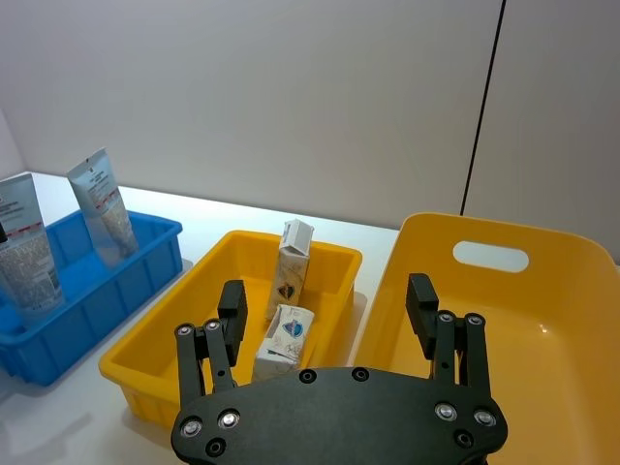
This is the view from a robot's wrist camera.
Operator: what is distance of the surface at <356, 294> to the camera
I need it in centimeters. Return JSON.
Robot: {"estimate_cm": 50.0}
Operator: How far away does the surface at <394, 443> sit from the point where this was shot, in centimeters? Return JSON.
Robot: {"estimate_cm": 9.9}
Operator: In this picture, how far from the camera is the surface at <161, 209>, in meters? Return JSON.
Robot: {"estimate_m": 0.689}
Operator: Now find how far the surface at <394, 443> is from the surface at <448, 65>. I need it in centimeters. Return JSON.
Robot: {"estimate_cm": 48.6}
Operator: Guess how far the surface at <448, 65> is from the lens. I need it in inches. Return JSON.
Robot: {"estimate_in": 18.8}
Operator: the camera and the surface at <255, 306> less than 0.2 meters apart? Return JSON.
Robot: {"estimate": false}
